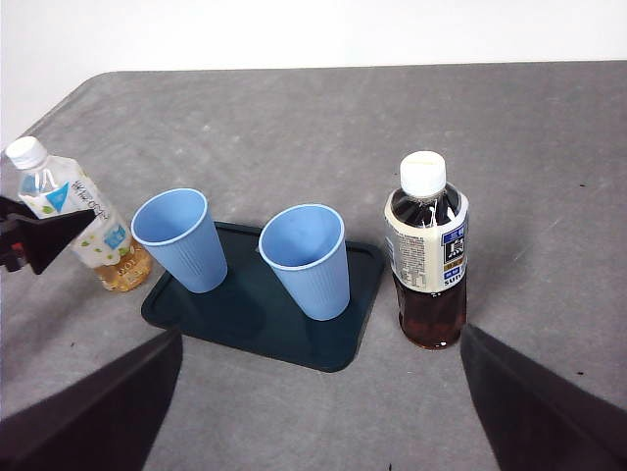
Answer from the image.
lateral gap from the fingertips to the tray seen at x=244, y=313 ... 0.087m left.
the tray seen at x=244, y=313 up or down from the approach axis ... Down.
